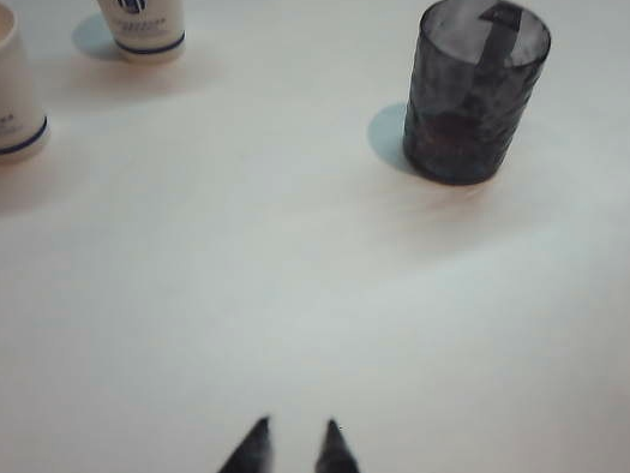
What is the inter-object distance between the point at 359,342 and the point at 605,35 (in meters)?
0.388

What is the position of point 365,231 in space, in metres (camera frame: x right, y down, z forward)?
(0.032, -0.003, 0.346)

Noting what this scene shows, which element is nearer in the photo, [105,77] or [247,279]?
[247,279]

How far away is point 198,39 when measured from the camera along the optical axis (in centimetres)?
46.9

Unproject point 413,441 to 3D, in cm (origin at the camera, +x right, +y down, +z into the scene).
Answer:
(4.8, 10.0, 26.8)

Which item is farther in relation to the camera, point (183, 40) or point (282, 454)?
point (183, 40)

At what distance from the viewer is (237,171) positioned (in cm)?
37.6

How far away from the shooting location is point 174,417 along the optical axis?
27.6 cm

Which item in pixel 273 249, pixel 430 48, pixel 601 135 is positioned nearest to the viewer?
pixel 430 48

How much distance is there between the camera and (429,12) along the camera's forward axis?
327mm

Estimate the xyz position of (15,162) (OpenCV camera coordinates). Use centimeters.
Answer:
(-20.0, -5.0, 37.9)

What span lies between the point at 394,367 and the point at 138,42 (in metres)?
0.313

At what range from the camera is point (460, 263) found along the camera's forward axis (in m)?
0.331

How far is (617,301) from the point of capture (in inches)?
12.37

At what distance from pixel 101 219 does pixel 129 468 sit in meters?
0.155

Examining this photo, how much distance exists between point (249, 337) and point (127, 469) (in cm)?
8.3

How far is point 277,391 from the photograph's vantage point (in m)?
0.283

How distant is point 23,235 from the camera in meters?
0.343

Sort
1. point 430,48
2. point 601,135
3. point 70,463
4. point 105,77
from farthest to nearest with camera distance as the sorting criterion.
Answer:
point 105,77 > point 601,135 > point 430,48 > point 70,463

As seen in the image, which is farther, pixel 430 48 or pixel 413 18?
pixel 413 18

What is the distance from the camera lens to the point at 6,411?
0.914ft

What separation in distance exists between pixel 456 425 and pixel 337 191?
0.545ft

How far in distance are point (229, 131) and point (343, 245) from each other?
0.130m
